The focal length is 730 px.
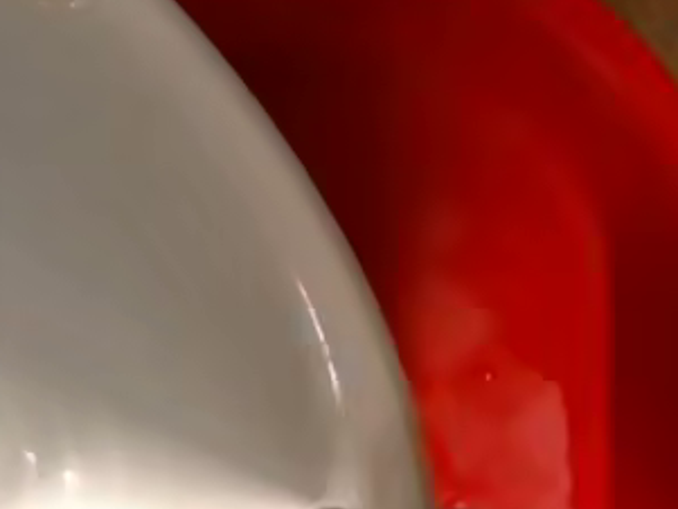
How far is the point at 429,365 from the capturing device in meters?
0.108

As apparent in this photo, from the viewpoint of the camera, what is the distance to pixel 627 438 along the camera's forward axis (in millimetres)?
101

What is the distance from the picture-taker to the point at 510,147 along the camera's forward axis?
97 millimetres

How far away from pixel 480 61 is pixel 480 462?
0.194ft

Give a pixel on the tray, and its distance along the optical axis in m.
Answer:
(580, 329), 0.101 m

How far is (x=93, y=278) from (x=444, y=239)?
0.051 metres

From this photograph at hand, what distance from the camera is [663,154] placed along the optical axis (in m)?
0.087

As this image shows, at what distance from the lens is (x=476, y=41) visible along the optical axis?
3.63 inches

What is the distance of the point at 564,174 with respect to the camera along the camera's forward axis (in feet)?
0.315

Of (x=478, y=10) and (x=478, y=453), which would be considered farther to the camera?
(x=478, y=453)

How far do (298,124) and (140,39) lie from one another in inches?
0.91

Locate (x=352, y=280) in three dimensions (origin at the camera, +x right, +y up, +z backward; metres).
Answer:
(0.002, -0.004, -0.103)

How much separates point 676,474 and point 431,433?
0.116 ft

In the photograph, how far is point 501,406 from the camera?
0.351 feet

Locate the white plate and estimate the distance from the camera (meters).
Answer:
(19, 282), 0.111 meters

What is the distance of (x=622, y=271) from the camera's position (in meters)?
0.096

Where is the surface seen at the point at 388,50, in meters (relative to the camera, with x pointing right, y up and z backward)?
(0.007, 0.027, -0.097)
